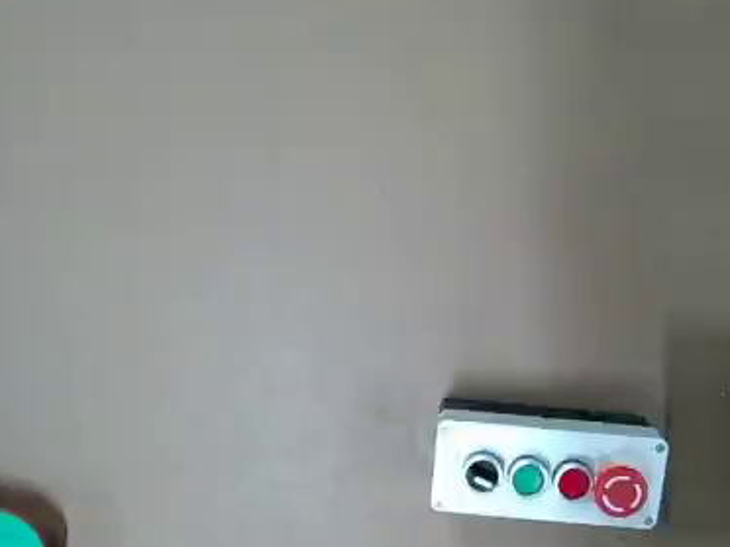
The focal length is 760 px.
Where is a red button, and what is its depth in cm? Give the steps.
Pixel: (621, 493)
Edges: (595, 491), (648, 491)
Size in pixels = 648 - 595 = 53 px
Real size ≈ 3.8 cm
Depth = focal length × real size / size in pixels = 760 × 3.8 / 53 = 54.5 cm
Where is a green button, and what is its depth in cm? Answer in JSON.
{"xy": [528, 479], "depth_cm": 55.2}
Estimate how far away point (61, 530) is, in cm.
64.1
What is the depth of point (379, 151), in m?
0.58
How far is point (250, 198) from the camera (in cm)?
58.3
